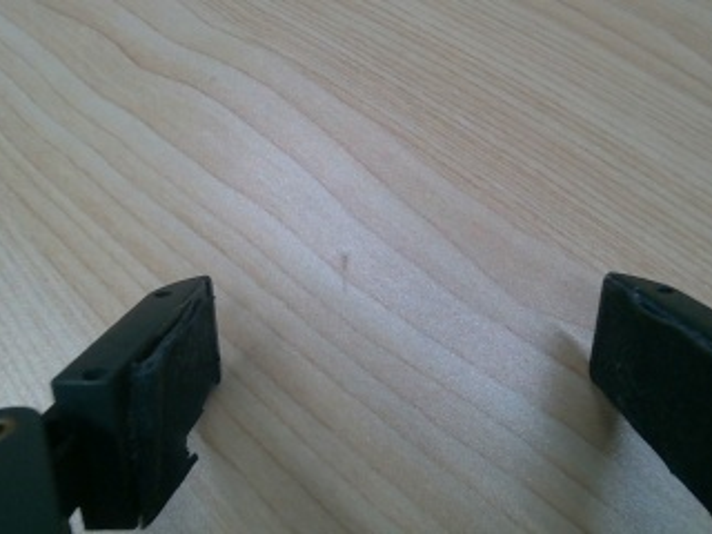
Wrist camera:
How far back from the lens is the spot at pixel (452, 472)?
0.093m

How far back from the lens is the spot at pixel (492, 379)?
0.102m

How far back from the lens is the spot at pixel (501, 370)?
0.103m

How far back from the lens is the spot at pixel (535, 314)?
0.109m

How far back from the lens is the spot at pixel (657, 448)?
0.074m

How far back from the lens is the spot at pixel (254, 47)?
0.154m

